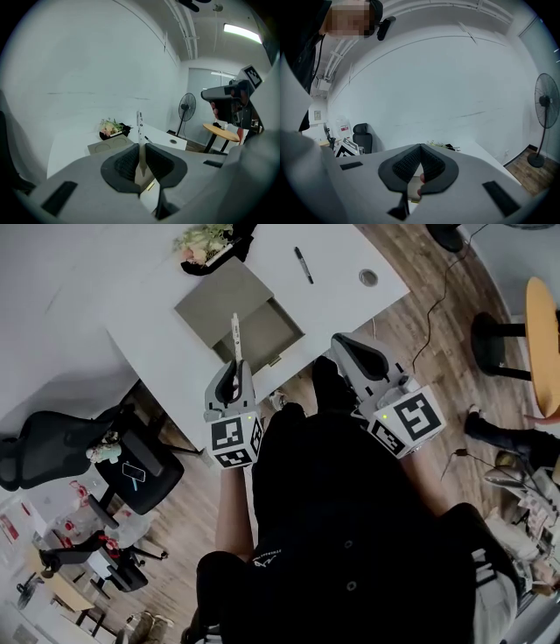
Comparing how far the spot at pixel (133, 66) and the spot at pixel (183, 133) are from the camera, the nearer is the spot at pixel (133, 66).
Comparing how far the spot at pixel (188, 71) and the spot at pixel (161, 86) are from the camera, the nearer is the spot at pixel (161, 86).
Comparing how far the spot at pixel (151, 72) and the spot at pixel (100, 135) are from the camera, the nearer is the spot at pixel (100, 135).
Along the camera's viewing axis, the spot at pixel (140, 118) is 0.138 meters out.
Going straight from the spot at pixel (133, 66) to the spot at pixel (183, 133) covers 2.496 meters.
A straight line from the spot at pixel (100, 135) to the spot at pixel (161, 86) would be 1.178 meters long.
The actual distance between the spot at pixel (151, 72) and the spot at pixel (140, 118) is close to 0.930 meters.
